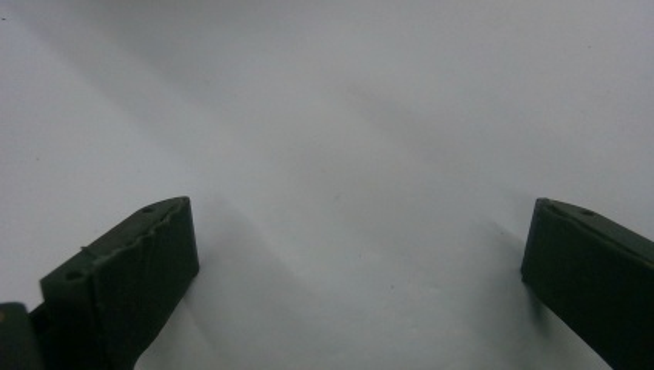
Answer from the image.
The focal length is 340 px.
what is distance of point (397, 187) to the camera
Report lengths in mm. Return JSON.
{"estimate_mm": 113}

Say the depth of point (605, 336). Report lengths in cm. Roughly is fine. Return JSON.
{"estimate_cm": 6}

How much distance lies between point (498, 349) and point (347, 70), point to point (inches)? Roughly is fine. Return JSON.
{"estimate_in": 4}

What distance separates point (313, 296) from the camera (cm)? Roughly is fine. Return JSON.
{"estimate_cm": 10}

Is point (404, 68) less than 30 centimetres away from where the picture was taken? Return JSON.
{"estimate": true}

